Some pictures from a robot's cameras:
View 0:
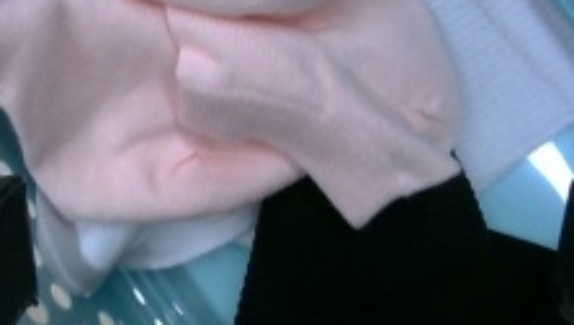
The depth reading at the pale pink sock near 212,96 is 15.1 centimeters.
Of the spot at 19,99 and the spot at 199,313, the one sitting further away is the spot at 199,313.
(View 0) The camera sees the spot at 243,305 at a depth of 17.4 centimeters.
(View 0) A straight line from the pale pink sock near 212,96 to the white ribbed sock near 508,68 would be 10.4 centimeters long.
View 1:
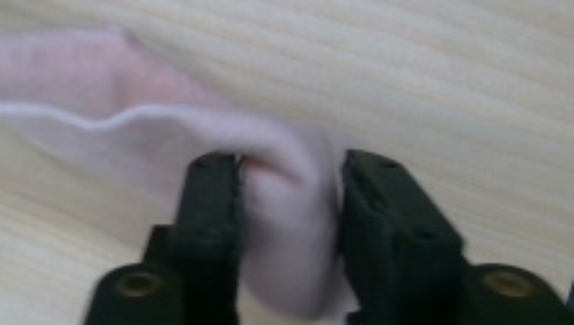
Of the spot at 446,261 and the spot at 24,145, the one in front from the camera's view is the spot at 446,261.
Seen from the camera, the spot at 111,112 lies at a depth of 16.5 centimeters.
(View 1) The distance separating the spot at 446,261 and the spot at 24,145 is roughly 14.7 centimeters.
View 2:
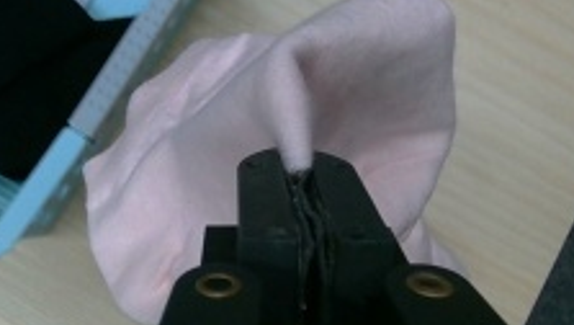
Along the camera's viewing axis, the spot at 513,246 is 31.2 centimeters out.
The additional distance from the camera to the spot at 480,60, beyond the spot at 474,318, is 26.0 centimeters.
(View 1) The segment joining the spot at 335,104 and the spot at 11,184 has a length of 10.9 centimeters.
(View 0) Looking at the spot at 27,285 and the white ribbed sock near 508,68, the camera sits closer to the spot at 27,285.
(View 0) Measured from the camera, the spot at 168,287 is 19.4 centimeters away.
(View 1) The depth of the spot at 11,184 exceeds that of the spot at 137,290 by 10.5 centimeters.
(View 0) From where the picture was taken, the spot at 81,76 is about 13.7 centimeters away.
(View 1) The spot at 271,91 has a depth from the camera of 18.4 centimeters.
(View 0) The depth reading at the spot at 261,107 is 15.4 centimeters.
